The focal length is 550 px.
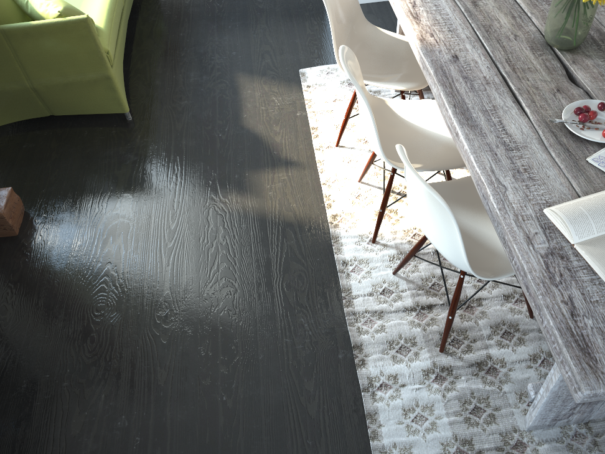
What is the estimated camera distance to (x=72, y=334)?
7.20 feet

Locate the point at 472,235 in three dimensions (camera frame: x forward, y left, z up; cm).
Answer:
(188, -58, -3)

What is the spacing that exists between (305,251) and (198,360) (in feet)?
2.14

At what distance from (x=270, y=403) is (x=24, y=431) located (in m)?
0.86

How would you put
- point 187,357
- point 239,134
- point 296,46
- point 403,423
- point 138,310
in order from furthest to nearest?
point 296,46, point 239,134, point 138,310, point 187,357, point 403,423

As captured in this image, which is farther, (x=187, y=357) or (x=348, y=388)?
(x=187, y=357)

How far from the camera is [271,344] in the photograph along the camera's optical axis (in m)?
2.11

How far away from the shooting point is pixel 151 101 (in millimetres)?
3227

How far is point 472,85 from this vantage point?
1.81 metres

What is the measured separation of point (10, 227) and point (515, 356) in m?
2.22

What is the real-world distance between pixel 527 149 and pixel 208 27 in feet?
9.11

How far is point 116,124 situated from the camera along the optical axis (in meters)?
3.09

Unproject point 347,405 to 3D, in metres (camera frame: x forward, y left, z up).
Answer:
(1.93, -0.16, -0.62)

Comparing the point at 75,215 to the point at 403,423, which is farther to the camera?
the point at 75,215

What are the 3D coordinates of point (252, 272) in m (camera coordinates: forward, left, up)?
(2.34, 0.21, -0.19)

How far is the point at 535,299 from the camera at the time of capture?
1272 mm

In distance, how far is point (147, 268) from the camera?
94.3 inches

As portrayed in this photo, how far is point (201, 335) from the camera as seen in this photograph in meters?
2.15

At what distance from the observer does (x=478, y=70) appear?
186 cm

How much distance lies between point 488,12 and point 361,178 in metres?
0.89

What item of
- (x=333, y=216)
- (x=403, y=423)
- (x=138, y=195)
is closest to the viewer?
(x=403, y=423)

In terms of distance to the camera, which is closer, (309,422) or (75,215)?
(309,422)

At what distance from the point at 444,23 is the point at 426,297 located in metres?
1.06
